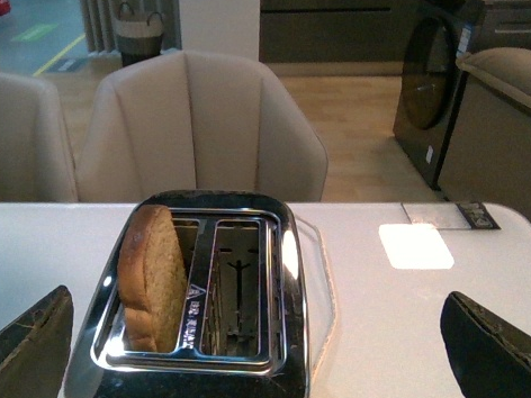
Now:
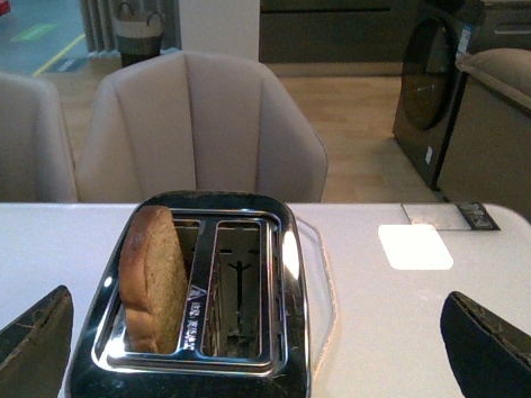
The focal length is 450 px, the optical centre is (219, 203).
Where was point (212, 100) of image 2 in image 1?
[211, 100]
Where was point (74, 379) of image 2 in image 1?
[74, 378]
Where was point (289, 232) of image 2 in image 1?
[289, 231]
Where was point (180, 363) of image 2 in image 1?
[179, 362]
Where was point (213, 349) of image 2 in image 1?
[212, 348]
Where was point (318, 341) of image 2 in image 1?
[318, 340]
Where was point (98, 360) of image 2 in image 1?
[97, 359]
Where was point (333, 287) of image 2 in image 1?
[333, 286]
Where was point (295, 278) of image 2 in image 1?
[294, 277]
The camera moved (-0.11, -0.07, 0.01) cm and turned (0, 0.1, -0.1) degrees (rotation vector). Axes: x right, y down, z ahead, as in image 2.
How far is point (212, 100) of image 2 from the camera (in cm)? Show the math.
In image 1: (211, 100)
Lens distortion: small
With the camera's turn undone = (211, 100) rotated by (0, -0.1, 0.1) degrees = (210, 100)
Disparity in x = 210 - 212 = -2 px, too small to triangulate
Depth ≈ 92.0 cm
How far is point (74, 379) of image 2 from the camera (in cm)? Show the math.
In image 1: (74, 378)
Lens distortion: small
With the camera's turn undone = (74, 378) rotated by (0, -0.1, 0.1) degrees = (73, 378)
Disparity in x = 73 - 74 = -1 px, too small to triangulate
Depth ≈ 27.0 cm
